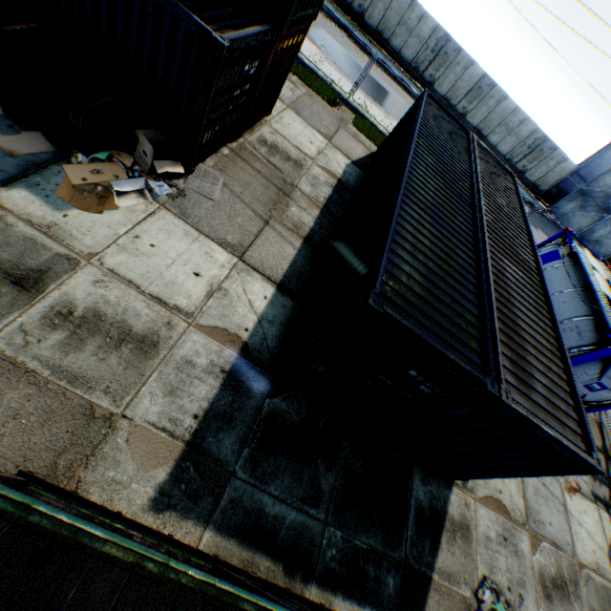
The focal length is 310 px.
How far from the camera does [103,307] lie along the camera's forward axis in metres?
5.27

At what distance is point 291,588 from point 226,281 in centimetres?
557

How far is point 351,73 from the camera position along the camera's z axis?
1850 centimetres

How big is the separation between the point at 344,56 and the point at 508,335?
21.0m

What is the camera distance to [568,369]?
21.6ft

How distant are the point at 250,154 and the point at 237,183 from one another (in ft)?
5.20

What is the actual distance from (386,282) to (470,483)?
20.8ft

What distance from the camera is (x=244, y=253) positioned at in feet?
24.4

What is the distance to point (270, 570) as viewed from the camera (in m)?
4.74

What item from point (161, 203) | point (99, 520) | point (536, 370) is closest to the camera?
point (99, 520)

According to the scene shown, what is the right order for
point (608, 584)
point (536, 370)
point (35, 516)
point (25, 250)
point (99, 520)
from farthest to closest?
point (608, 584)
point (536, 370)
point (25, 250)
point (99, 520)
point (35, 516)

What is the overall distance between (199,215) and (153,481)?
18.0ft

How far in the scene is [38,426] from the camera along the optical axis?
417cm

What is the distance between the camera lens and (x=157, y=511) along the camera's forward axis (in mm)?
4383

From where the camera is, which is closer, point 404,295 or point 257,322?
point 404,295

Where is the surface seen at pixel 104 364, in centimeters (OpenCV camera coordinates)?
(-322, 94, 489)

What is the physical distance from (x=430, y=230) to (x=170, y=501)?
6.75m

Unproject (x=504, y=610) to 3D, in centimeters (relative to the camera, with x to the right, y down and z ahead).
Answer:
(424, 649, 650)

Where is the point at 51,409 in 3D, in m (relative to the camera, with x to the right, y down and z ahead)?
(-3.59, 1.46, 4.31)

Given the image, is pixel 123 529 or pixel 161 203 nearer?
pixel 123 529

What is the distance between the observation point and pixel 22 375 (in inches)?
170

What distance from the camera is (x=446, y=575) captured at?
6195 mm

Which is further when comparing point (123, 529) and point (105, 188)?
point (105, 188)
